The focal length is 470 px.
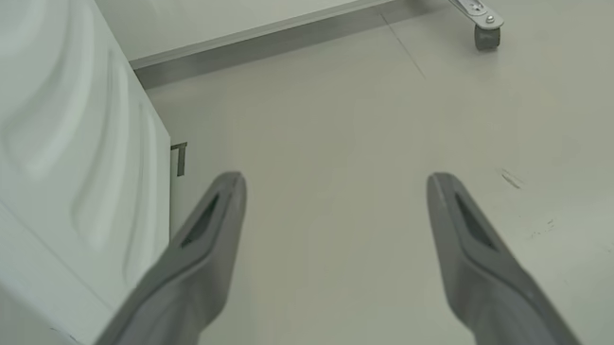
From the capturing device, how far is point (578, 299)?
0.481 meters

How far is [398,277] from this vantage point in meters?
0.546

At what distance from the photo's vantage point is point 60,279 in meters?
0.352

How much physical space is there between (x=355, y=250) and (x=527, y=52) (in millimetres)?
503

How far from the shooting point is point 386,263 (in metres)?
0.564

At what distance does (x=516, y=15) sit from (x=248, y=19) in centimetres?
52.4

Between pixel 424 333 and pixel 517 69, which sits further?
pixel 517 69

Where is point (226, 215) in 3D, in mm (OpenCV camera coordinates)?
(-17, 9, 96)

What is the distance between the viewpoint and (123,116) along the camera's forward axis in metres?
0.600

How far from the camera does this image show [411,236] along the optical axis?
58.3cm

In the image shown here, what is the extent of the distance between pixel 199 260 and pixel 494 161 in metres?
0.631

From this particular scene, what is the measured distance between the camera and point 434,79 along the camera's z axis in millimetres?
806

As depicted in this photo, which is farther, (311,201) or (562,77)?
(562,77)

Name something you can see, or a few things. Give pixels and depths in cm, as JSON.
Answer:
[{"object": "caster", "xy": [487, 36], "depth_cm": 80.7}]

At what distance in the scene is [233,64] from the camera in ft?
3.235

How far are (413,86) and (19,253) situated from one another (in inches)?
25.80

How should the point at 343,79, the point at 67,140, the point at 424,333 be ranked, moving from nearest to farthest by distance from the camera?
1. the point at 67,140
2. the point at 424,333
3. the point at 343,79

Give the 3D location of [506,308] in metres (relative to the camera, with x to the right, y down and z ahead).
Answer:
(0.032, 0.021, 0.072)
